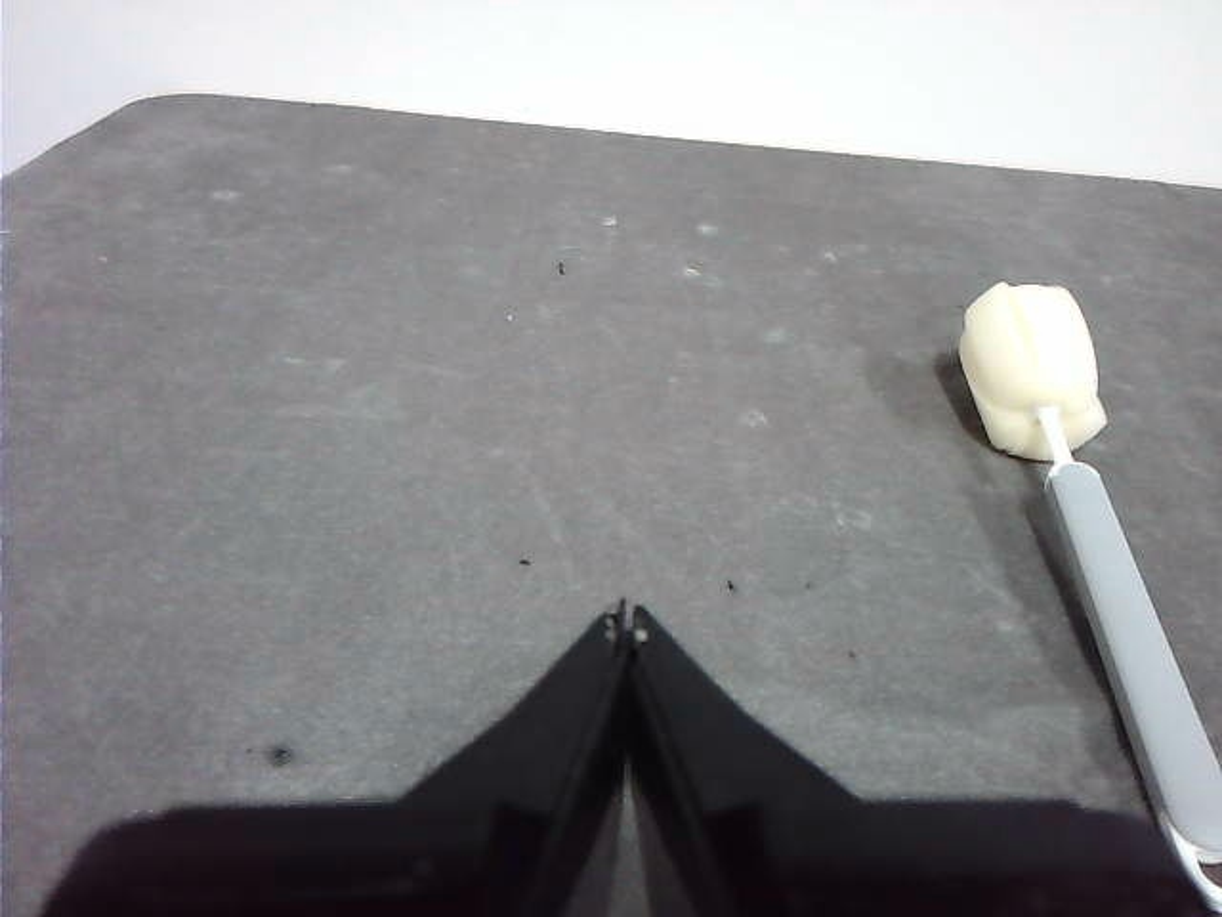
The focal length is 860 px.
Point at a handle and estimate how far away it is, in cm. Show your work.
Pixel: (1180, 772)
Edge pixels: (1115, 696), (1178, 669)
Size in pixels = sqrt((1178 - 1115)**2 + (696 - 669)**2) = 69 px
Actual size ~ 2.0 cm
Depth = focal length * actual size / size in pixels = 860 * 2.0 / 69 = 24.9 cm
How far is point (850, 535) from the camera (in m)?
0.327
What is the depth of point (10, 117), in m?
0.693
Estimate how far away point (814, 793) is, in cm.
8.0
